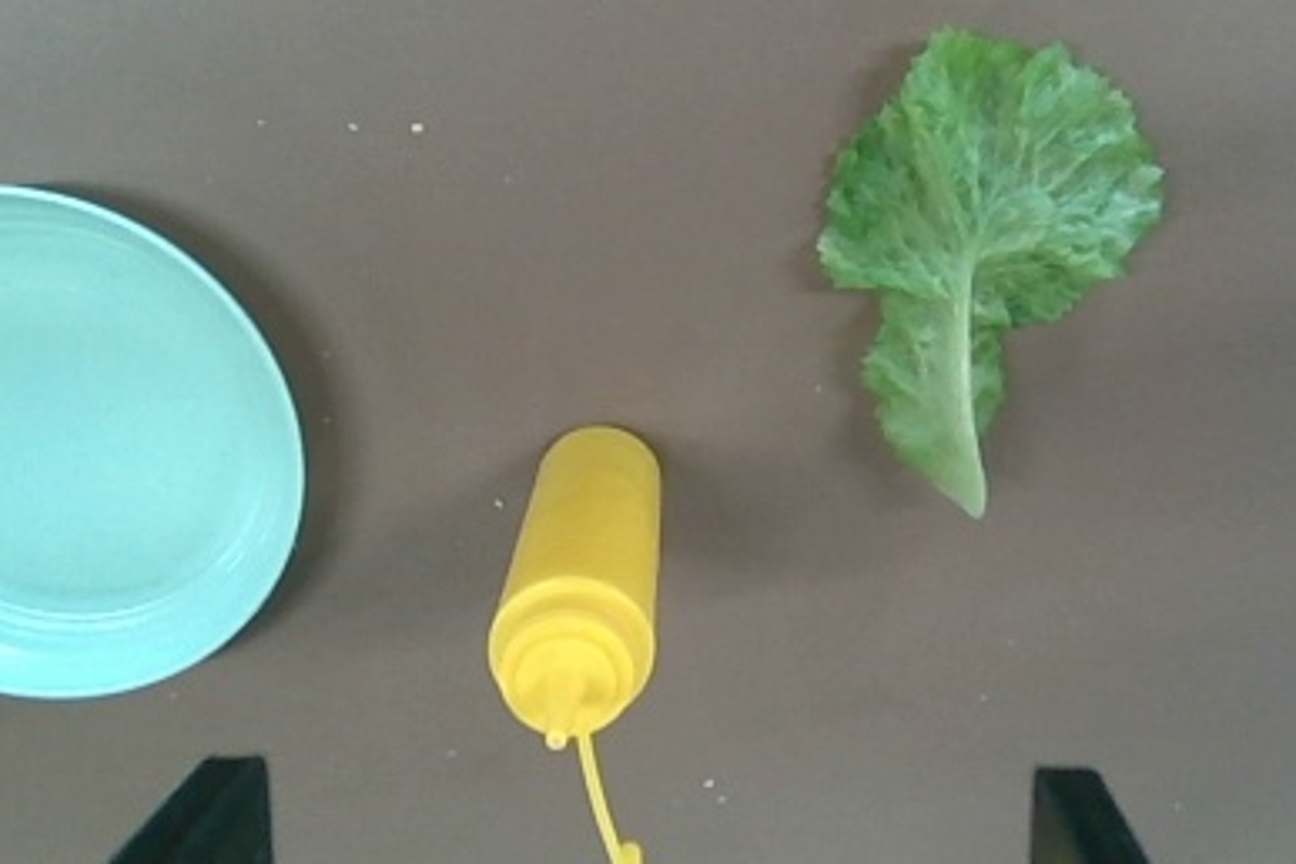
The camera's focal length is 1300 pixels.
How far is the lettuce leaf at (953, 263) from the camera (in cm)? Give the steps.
Real span ≈ 14.2 cm
Edge pixels: (871, 400), (1075, 61)
Span in the image = √((1075 - 871)² + (400 - 61)²) = 396 px
Distance from the camera = focal length · real span / span in the image = 1300 · 14.2 / 396 = 46.6 cm
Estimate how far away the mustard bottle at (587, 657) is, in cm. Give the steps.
Real span ≈ 4.7 cm
Edge pixels: (486, 651), (653, 662)
Span in the image = √((653 - 486)² + (662 - 651)²) = 167 px
Distance from the camera = focal length · real span / span in the image = 1300 · 4.7 / 167 = 36.6 cm
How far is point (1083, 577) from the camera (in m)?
0.526
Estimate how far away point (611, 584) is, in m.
0.369
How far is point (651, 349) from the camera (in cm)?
49.0
